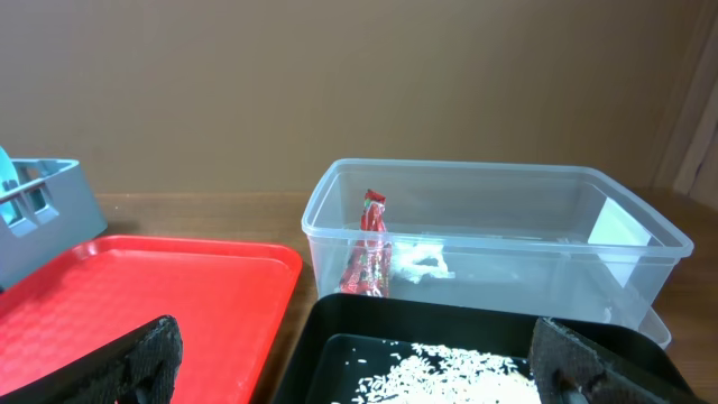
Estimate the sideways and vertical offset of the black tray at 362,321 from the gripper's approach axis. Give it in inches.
Right by 0.2 inches / down by 6.5 inches
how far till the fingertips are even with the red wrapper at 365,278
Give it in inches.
7.5 inches
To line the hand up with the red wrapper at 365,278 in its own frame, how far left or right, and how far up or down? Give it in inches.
Right by 0.3 inches / down by 4.9 inches
